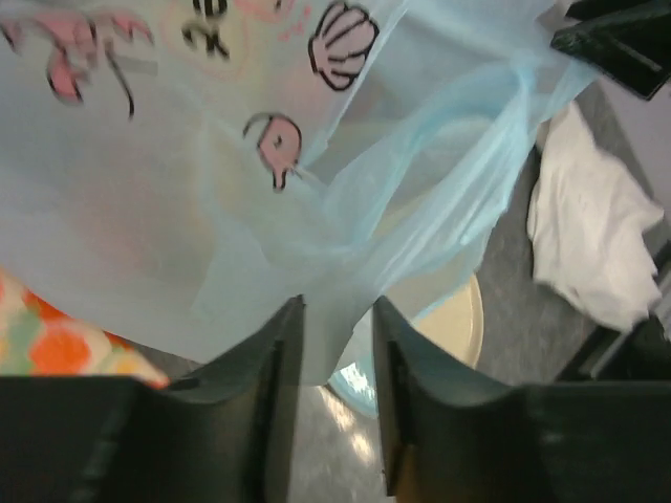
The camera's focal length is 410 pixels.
[request] How much farther off is the point at (463,347) than the point at (334,447)?
[reply] 7.2cm.
[request] How much farther off is the point at (622,143) than the point at (464,312)?
[reply] 20.8cm.
[request] How much farther off is the point at (310,458) than the point at (213,443)?
[reply] 31.6cm.
